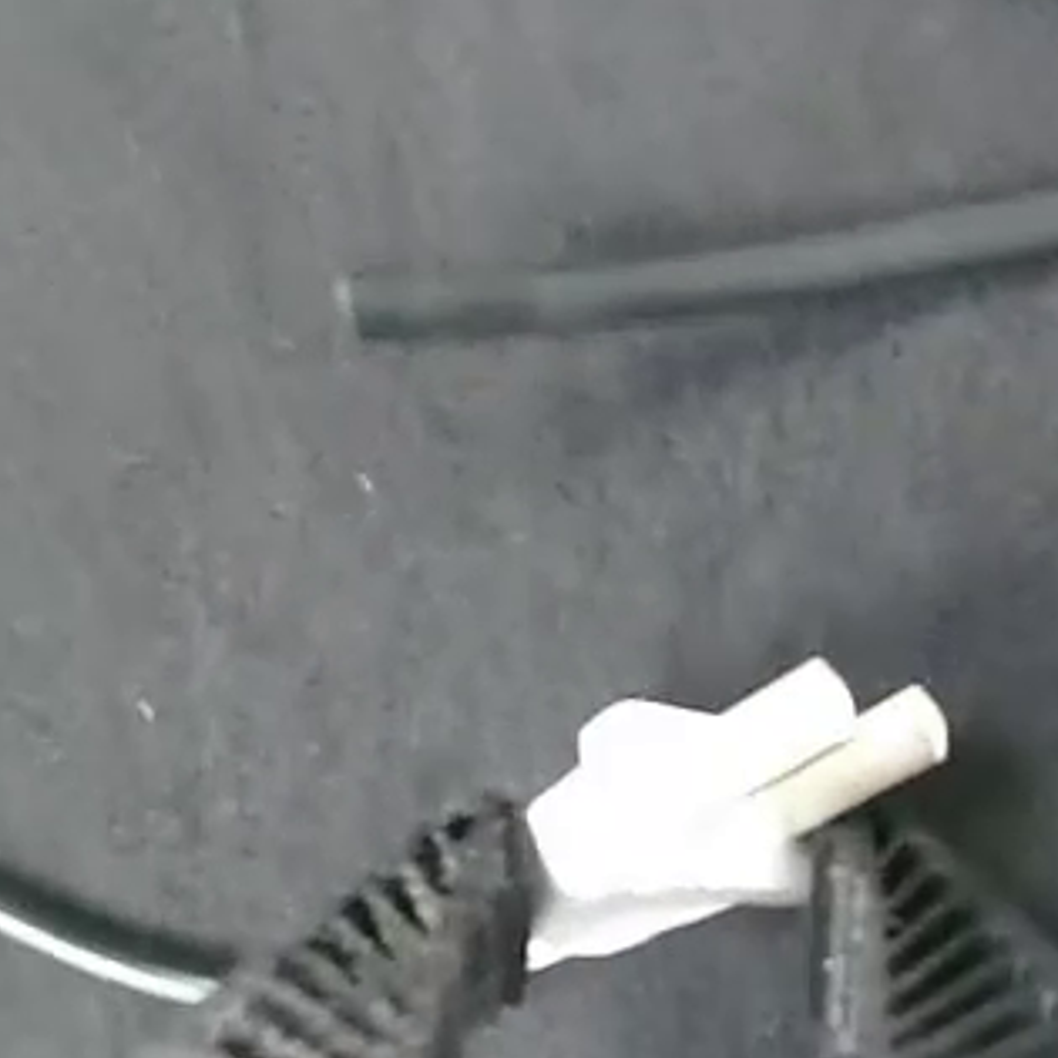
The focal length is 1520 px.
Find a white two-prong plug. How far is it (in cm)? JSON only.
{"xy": [673, 827], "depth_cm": 11.7}
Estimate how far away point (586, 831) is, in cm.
11.7
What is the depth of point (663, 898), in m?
0.118
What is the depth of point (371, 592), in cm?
12.9
